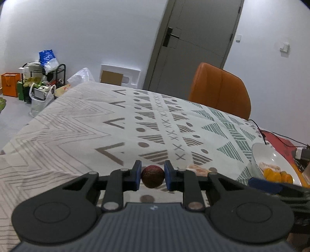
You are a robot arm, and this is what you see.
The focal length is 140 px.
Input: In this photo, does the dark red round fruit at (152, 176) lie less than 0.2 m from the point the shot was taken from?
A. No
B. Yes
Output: B
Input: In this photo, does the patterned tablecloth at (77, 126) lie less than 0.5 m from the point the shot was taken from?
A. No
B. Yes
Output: B
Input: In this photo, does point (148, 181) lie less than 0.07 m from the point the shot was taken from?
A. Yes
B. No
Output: B
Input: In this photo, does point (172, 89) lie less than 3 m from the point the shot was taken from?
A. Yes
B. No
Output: A
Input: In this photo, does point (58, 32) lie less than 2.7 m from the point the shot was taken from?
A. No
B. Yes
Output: B
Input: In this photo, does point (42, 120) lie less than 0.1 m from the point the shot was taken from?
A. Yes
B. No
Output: B
